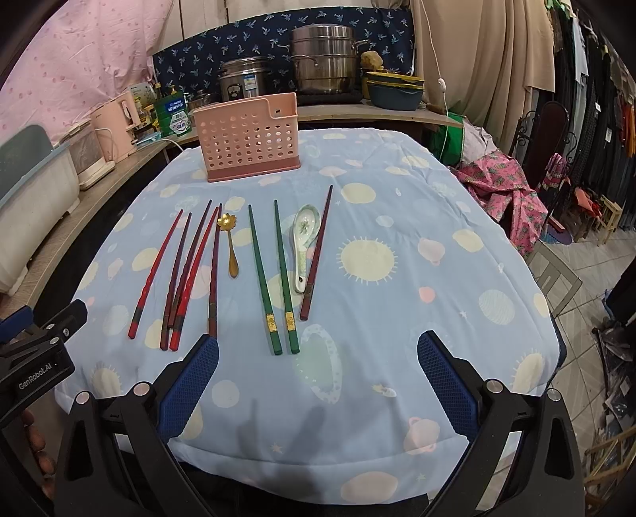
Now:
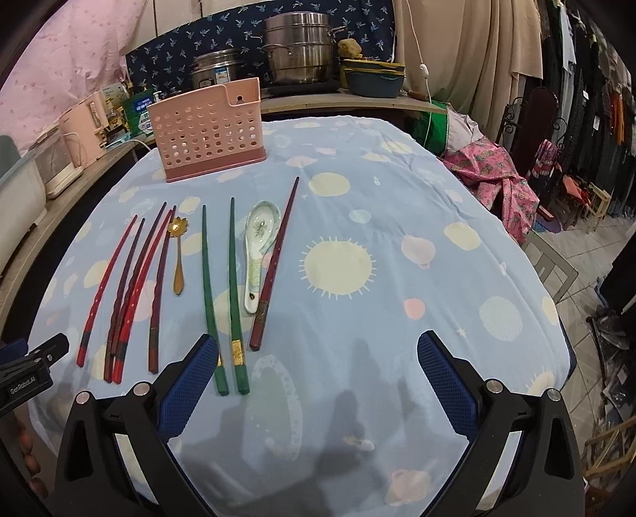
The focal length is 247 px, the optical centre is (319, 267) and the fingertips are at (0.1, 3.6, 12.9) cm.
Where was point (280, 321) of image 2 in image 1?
[323, 299]
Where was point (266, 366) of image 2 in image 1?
[313, 332]
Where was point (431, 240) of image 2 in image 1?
[442, 242]
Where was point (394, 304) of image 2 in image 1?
[411, 291]
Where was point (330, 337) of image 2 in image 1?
[363, 312]
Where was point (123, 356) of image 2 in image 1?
[180, 327]
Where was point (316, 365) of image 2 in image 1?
[352, 332]
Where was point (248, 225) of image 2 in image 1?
[295, 224]
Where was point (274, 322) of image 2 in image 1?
[318, 299]
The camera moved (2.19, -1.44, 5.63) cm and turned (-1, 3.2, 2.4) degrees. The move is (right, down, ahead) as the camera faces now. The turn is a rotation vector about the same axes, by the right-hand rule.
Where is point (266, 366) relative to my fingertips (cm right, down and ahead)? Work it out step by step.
Match in image 1: (313, 332)
Lens distortion: too large to triangulate
Depth: about 16.0 cm
Right of the camera: about -3.7 cm
Down from the camera: about 6.9 cm
From the fingertips = (right, down, depth) - fingertips = (-3.7, 6.9, 16.0) - (0.1, 3.6, 12.9) = (-3.8, 3.3, 3.1) cm
If I closed now, would that point be between the fingertips? no
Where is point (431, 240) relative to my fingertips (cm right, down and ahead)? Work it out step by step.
Match in image 1: (442, 242)
Lens distortion: small
Corrected for the turn = (442, 242) rotated by (1, -3.2, -2.4) degrees = (424, 234)
Disparity in x = 424 - 431 = -7 px, too small to triangulate
Depth: about 23.9 cm
Right of the camera: about 11.7 cm
Down from the camera: about -2.9 cm
From the fingertips = (right, down, depth) - fingertips = (11.7, -2.9, 23.9) - (0.1, 3.6, 12.9) = (11.6, -6.5, 11.0) cm
If I closed now, would that point be between the fingertips? no
